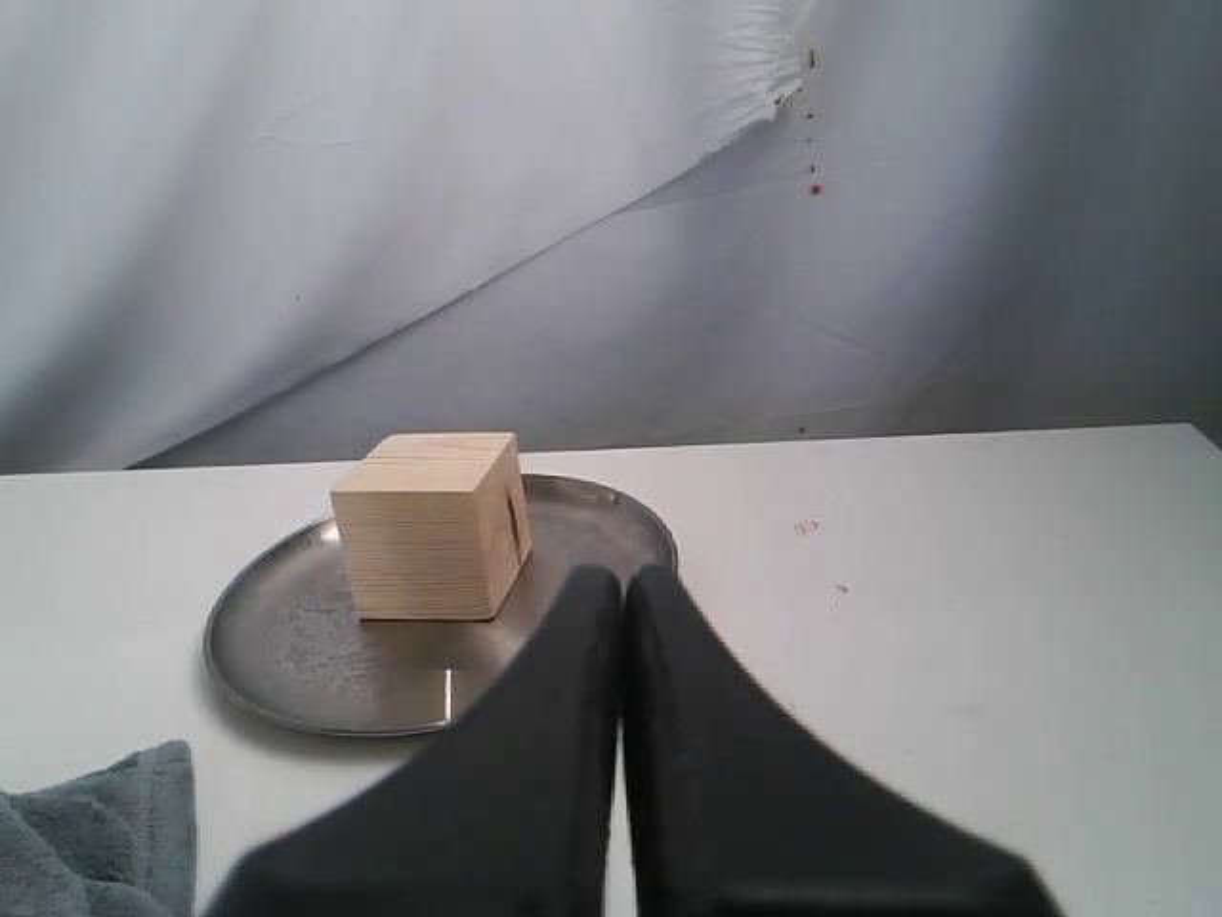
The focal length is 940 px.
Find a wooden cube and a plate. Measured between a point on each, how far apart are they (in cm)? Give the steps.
Wooden cube: pixel (430, 514), depth ≈ 48.8 cm
Plate: pixel (291, 654), depth ≈ 49.8 cm
Difference across the image ≈ 10.5 cm
Depth difference = 49.8 - 48.8 = 1.0 cm
Straight-line distance = sqrt(difference across the image^2 + depth difference^2) = sqrt(10.5^2 + 1.0^2) = 10.5 cm
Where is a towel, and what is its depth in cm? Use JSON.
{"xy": [100, 845], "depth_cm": 32.9}
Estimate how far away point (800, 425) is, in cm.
96.5
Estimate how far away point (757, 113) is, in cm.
83.1
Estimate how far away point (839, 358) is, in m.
0.93
